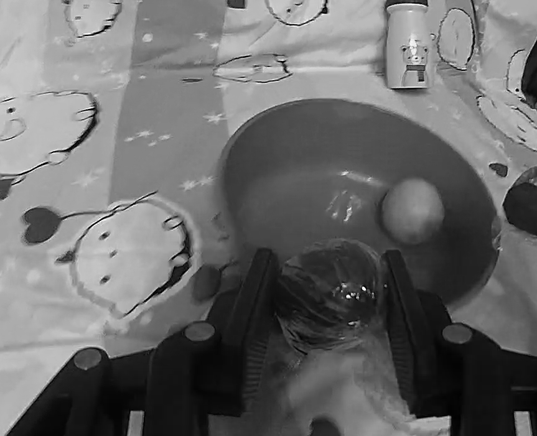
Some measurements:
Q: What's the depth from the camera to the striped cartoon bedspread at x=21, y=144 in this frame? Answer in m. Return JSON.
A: {"answer_m": 0.340}
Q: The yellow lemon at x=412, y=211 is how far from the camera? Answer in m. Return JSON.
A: {"answer_m": 0.291}
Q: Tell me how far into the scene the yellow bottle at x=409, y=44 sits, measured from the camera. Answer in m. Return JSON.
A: {"answer_m": 0.452}
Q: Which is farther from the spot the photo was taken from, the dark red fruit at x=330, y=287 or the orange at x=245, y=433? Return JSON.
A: {"answer": "orange"}
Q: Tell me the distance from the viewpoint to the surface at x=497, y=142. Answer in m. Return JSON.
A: {"answer_m": 0.456}
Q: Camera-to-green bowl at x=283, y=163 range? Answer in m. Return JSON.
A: {"answer_m": 0.329}
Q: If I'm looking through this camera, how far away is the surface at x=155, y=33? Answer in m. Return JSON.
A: {"answer_m": 0.442}
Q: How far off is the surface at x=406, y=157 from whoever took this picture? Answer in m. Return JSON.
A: {"answer_m": 0.325}
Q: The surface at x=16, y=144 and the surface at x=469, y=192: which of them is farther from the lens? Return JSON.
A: {"answer": "surface at x=16, y=144"}
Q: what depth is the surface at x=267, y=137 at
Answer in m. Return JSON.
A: {"answer_m": 0.301}
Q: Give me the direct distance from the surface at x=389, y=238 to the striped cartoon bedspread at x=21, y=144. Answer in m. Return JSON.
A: {"answer_m": 0.379}
